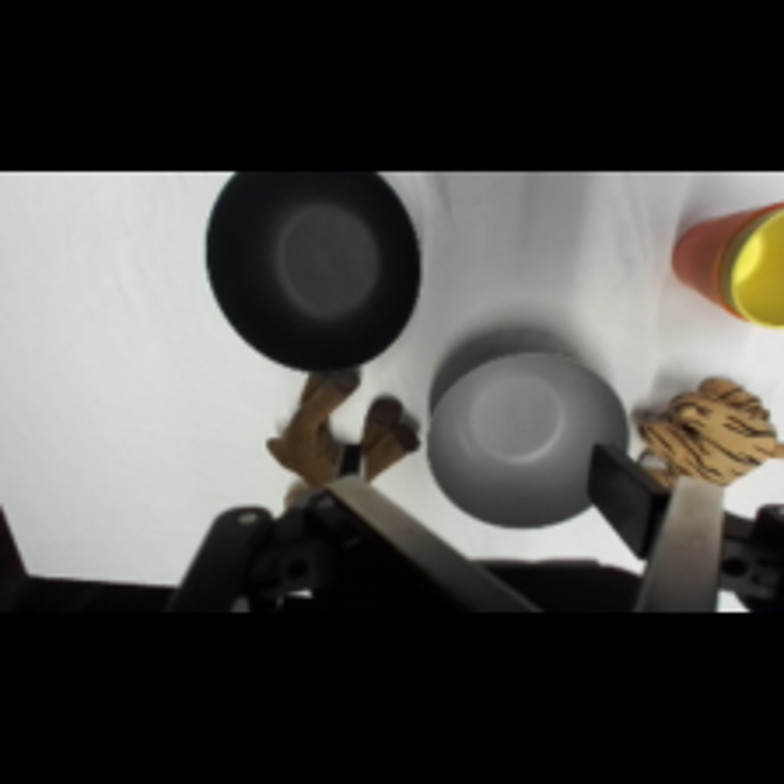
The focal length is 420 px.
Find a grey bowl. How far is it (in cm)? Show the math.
Pixel: (512, 442)
Opposite edges: (477, 515), (572, 363)
Size in the image = sqrt((572 - 477)**2 + (515 - 363)**2) = 179 px
Real size ~ 16.9 cm
Distance = focal length * real size / size in the image = 420 * 16.9 / 179 = 39.7 cm
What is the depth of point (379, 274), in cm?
39.1
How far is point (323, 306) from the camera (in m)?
0.41
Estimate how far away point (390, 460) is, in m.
0.42
